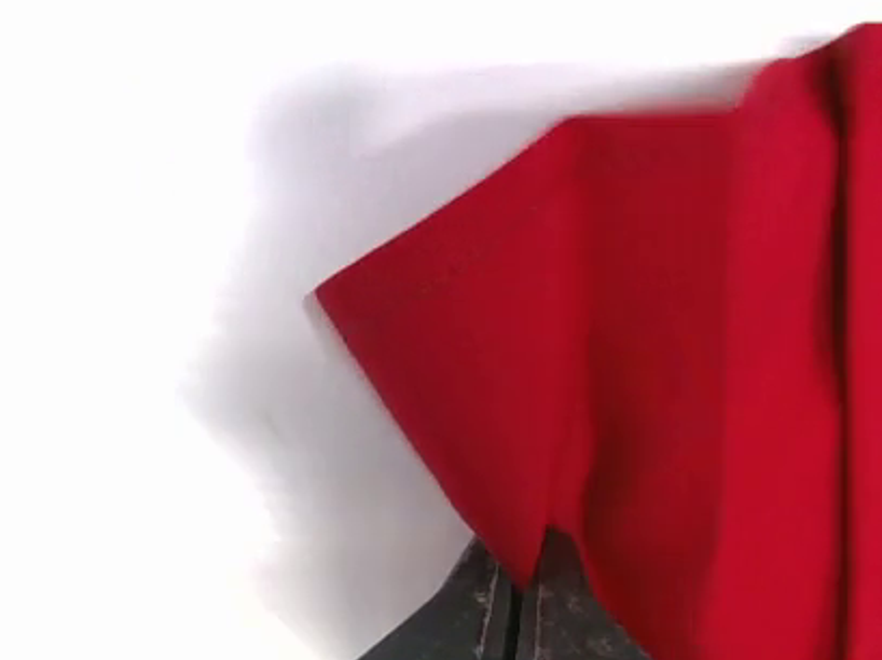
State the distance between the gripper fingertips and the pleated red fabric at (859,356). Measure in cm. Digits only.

8.9

